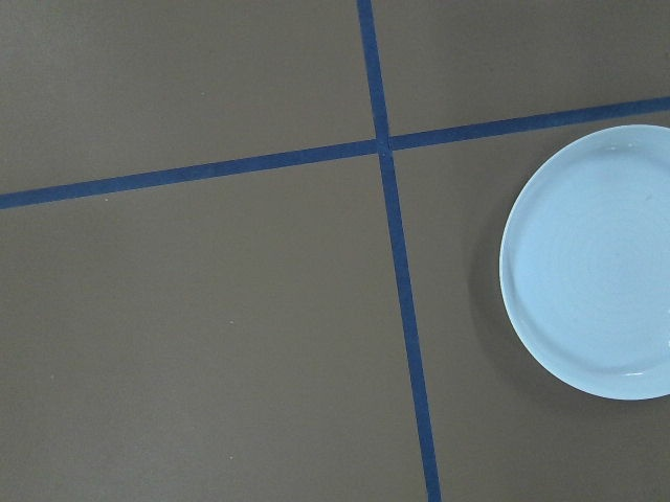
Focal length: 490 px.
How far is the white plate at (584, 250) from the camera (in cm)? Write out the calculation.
Real size ≈ 18.3 cm
Edge pixels: (584, 137), (584, 390)
Apparent size = 390 − 137 = 253 px
Distance from the camera = focal length × real size / apparent size = 490 × 18.3 / 253 = 35.4 cm
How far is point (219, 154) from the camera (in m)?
0.364
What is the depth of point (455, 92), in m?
0.362
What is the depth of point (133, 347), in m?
0.369
